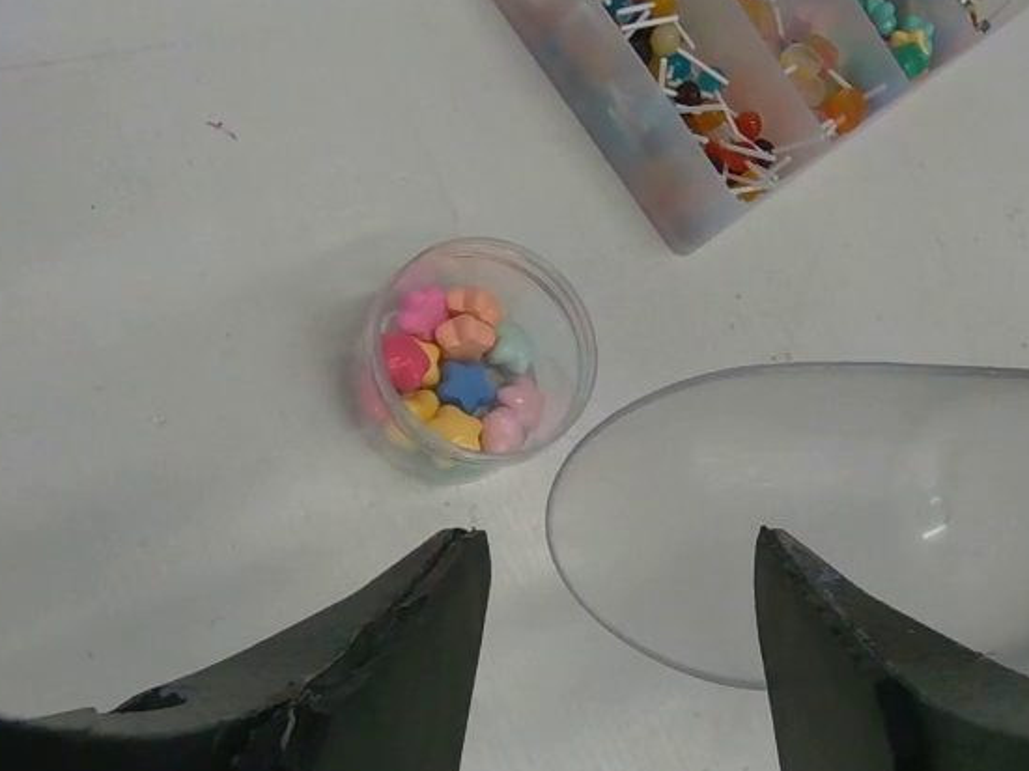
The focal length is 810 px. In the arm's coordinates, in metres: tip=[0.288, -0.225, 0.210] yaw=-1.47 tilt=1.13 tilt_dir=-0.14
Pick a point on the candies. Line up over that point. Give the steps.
Candies: at (464, 363)
Spot straight below the gripper: (397, 579)
Gap right in the image ≈ 0.019 m
Gap up in the image ≈ 0.086 m
Image right, in the arm's axes = (cos(yaw), sin(yaw)) = (cos(-1.47), sin(-1.47)) = (0.101, -0.995)
Image up, in the arm's axes = (-sin(yaw), cos(yaw)) = (0.995, 0.101)
Move = gap right × image right + gap up × image up = 0.019 × (0.101, -0.995) + 0.086 × (0.995, 0.101) = (0.087, -0.010) m
New position = tip + move = (0.288, -0.225) + (0.087, -0.010) = (0.375, -0.235) m
Distance to move = √(0.087² + (-0.010)²) = 0.088 m
Lined up to begin with (within 0.02 m)? 0.088 ≥ 0.02, so no
